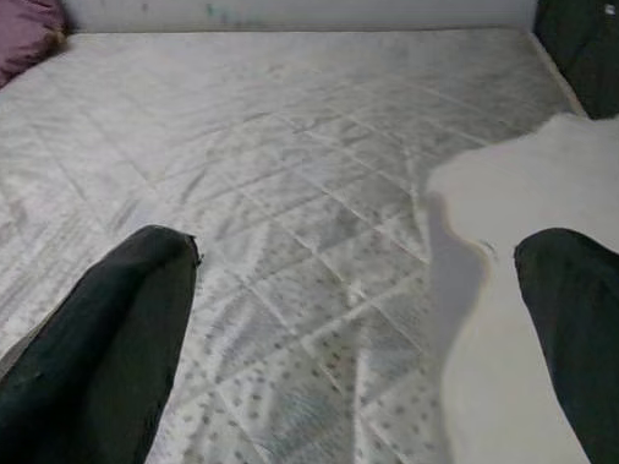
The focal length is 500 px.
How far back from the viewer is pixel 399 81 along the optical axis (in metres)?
1.028

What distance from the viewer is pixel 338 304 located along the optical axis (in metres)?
0.575

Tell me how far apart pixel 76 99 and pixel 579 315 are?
1.171 metres

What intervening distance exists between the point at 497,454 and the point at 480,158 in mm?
355

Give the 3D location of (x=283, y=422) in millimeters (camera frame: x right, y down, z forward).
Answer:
(-24, 176, 468)

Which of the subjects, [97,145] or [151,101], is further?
[151,101]

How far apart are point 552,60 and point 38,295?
3.431ft

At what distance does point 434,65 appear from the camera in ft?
3.528

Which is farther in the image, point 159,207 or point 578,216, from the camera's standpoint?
point 159,207

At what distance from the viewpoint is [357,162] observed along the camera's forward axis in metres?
0.800

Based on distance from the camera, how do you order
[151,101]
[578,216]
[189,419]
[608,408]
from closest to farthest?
[608,408]
[578,216]
[189,419]
[151,101]

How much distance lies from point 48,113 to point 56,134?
0.370 ft

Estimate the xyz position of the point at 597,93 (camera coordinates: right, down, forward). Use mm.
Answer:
(486, -233, 819)

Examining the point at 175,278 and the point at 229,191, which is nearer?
the point at 175,278

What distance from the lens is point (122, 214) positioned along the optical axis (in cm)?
73.4

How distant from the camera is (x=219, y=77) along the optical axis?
110.8 cm

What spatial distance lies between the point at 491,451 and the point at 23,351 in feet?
1.080

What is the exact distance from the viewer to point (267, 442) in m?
0.455

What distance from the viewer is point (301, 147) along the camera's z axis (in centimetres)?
85.0

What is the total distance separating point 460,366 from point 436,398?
11.3 centimetres

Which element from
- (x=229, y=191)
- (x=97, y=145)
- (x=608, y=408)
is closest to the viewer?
(x=608, y=408)

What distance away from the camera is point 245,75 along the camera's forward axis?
111.0 centimetres

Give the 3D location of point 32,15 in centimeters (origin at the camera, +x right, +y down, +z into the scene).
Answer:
(-73.2, -57.4, 131.9)
